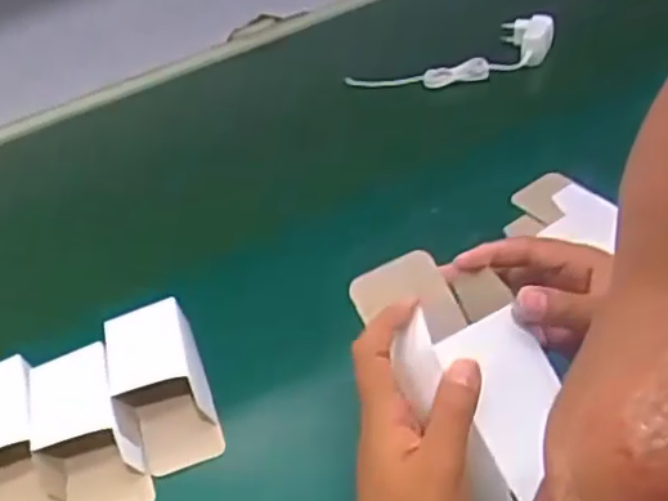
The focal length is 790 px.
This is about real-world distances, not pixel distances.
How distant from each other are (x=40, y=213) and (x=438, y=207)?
2.447ft

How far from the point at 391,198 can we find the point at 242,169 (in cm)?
47.0

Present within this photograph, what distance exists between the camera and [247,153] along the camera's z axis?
1231mm

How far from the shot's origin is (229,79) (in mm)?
1183

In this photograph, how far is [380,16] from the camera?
1204 millimetres

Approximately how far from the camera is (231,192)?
127.8 cm

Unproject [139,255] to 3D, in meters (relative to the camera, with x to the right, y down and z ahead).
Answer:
(-0.348, 0.009, 1.416)

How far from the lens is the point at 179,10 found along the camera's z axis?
1231 mm

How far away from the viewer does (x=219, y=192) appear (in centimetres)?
127.5

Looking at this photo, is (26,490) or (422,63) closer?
(26,490)

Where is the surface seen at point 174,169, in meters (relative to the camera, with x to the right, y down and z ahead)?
(-0.247, -0.125, 1.232)

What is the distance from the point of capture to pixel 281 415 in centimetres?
63.9

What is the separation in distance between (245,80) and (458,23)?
1.084 ft

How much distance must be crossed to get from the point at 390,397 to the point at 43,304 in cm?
115.7

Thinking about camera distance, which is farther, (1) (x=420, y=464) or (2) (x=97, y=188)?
(2) (x=97, y=188)

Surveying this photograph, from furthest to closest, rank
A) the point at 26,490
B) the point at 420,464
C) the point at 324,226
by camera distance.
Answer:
the point at 324,226, the point at 26,490, the point at 420,464

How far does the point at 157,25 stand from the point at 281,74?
0.699ft

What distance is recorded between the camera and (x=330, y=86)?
1244mm

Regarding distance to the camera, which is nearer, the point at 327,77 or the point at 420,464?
the point at 420,464

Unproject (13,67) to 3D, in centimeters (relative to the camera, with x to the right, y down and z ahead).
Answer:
(-47.9, -27.3, 119.1)

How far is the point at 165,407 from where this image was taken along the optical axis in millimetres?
654

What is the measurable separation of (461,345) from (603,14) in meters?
0.800

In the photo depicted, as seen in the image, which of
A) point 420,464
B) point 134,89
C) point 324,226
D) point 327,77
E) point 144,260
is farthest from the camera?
point 144,260
